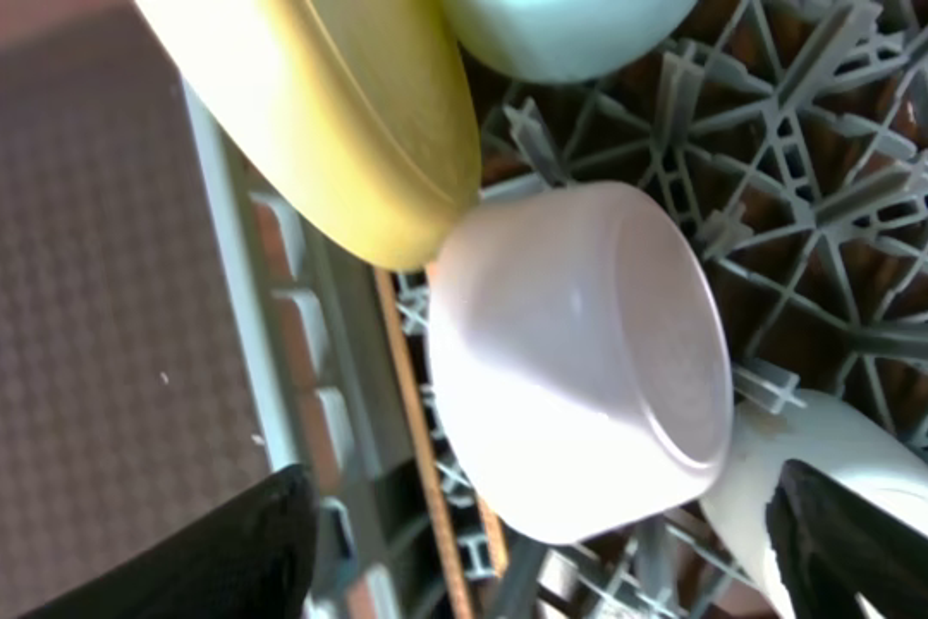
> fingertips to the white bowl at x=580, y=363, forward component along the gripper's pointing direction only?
4.6 cm
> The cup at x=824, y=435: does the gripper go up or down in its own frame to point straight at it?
Down
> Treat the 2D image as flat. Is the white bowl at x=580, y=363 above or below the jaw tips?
Above
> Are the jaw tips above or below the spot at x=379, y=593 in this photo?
Above
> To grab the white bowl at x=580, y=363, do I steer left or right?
Right
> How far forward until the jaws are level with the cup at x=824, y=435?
6.7 cm
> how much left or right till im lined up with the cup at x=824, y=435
Right by 8.8 cm
